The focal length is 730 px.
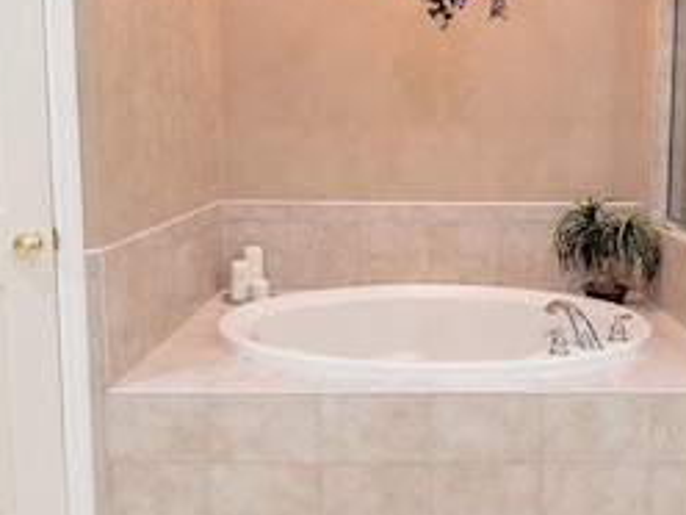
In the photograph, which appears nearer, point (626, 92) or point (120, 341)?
point (120, 341)

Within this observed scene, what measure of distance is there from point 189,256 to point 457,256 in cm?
110

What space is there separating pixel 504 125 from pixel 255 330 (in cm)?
133

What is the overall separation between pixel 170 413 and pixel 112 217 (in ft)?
1.85

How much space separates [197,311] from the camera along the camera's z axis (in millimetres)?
2878

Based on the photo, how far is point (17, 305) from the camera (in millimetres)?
1937

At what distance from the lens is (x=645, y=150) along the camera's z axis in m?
2.91

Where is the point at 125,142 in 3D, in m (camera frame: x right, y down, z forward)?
(-0.61, -0.34, 2.16)

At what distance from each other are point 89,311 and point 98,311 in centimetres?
2

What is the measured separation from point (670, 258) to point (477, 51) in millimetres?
1143

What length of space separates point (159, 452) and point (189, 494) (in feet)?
0.47

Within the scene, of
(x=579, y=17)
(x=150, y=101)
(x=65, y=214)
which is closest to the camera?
(x=65, y=214)

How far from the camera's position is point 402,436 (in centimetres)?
205

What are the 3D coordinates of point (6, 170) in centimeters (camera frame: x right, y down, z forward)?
(-81, -22, 187)

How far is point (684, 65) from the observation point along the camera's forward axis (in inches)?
108

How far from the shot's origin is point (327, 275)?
318cm

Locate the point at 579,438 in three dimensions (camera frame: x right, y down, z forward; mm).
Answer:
(662, 494, 2013)

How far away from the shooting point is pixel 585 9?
289 cm

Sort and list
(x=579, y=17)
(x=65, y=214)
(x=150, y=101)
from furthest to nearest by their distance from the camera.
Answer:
(x=579, y=17) → (x=150, y=101) → (x=65, y=214)

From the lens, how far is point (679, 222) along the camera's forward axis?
277cm

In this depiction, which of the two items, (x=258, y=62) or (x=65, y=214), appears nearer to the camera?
(x=65, y=214)

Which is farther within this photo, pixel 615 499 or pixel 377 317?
pixel 377 317

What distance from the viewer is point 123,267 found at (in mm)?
2167
